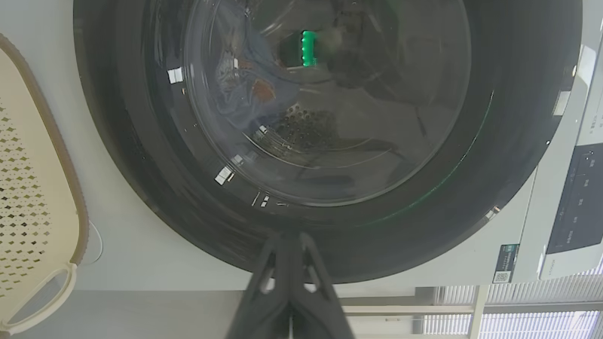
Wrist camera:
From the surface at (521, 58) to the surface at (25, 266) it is 60.6 cm.
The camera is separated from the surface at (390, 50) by 40.0 cm.
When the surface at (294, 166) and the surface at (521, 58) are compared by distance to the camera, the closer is the surface at (521, 58).
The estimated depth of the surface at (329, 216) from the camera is 44.1 cm.
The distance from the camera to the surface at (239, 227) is 44.2 cm.
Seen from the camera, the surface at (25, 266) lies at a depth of 44.4 cm.
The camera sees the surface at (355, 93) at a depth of 42.2 cm.
